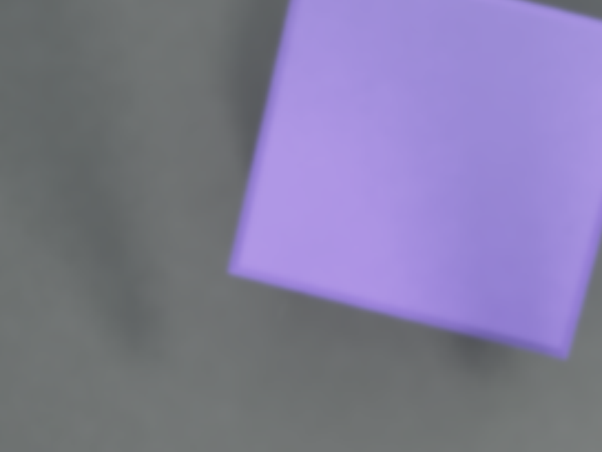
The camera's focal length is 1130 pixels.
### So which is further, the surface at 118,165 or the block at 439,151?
the surface at 118,165

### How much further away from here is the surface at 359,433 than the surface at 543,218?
3.5 cm

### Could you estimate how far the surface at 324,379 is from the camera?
17.3 cm

